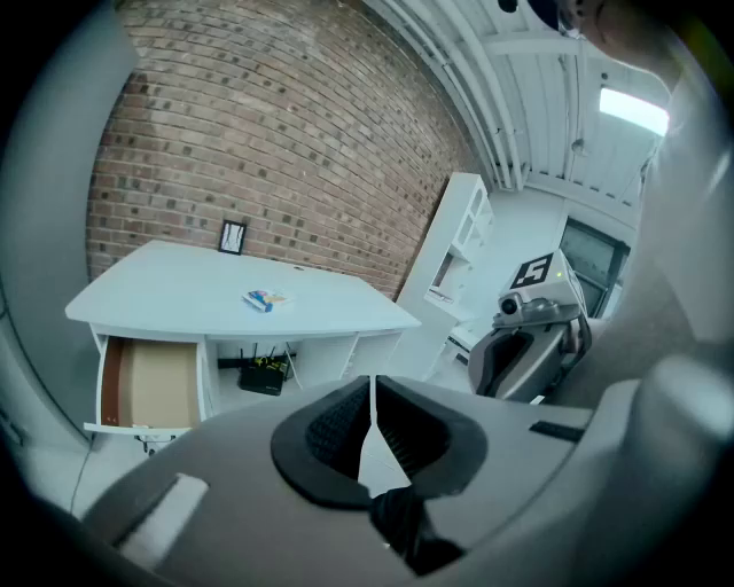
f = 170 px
Between point (311, 329) and point (271, 203), the one that comes first in depth is point (311, 329).
The camera is separated from point (399, 190) by 117 centimetres.
Seen from the camera, of point (408, 258) and point (502, 377) the further one is point (408, 258).
